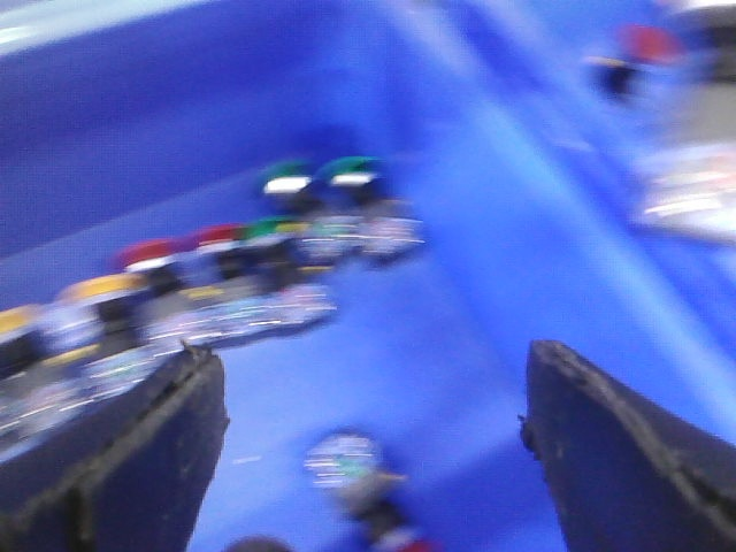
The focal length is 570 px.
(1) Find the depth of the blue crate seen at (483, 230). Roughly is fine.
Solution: 33 cm.
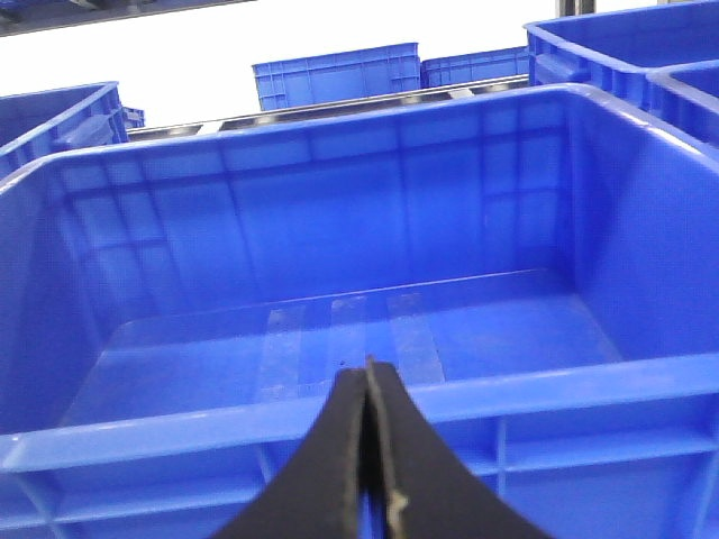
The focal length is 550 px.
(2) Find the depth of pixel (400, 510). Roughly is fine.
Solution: 7 cm.
